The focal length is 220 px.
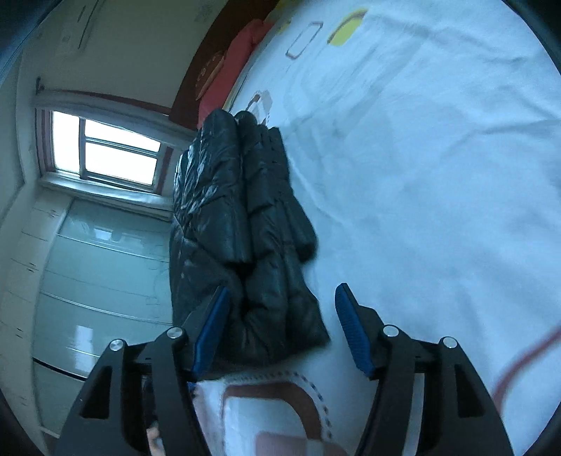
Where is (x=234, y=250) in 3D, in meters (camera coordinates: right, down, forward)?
(-0.032, 0.009, 0.140)

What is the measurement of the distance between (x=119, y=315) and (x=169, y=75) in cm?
226.4

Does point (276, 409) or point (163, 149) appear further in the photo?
point (163, 149)

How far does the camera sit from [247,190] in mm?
177

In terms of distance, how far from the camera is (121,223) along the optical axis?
6.985 feet

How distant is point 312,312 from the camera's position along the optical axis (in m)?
0.141

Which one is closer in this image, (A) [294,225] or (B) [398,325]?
(B) [398,325]

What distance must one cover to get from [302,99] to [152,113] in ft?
6.190

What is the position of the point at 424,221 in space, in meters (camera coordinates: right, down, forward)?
(0.076, -0.008, 0.099)

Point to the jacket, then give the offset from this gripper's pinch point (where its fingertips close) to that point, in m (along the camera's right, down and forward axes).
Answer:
[238, 223], offset (-0.033, -0.046, 0.023)

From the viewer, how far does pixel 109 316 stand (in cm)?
152.6

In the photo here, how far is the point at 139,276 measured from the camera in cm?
194.0

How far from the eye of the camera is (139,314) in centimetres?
173.0

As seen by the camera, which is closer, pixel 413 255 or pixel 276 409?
pixel 413 255

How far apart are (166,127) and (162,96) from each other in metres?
0.297

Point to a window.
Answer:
(109, 154)

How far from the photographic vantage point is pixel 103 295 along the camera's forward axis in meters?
1.585

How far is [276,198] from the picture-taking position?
17.4cm

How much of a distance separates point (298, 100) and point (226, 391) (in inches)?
17.43
